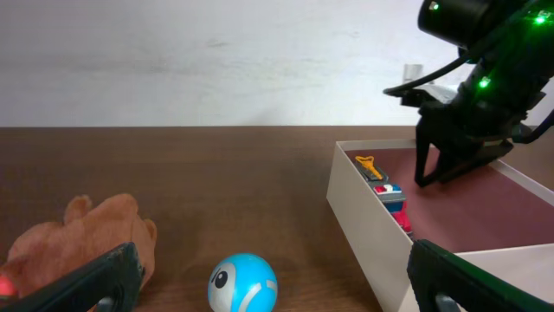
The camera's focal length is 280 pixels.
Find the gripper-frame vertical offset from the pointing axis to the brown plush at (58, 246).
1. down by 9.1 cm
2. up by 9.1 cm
1
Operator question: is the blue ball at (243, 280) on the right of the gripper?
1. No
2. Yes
1
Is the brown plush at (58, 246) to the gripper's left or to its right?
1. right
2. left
2
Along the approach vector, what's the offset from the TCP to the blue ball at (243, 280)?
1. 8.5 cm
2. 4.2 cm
1
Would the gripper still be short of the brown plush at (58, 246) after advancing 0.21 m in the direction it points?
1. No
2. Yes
1
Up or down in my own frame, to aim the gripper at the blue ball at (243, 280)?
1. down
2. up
1
